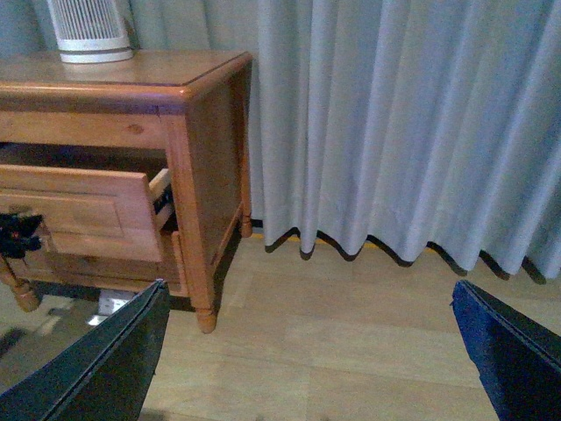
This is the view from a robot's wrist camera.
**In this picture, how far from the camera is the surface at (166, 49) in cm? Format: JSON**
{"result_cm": 81}

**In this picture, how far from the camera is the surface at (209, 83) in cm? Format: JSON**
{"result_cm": 53}

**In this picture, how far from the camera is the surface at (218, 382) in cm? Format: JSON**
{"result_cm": 65}

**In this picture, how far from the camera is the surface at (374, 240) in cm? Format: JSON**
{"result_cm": 103}

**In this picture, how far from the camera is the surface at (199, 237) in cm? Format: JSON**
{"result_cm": 60}

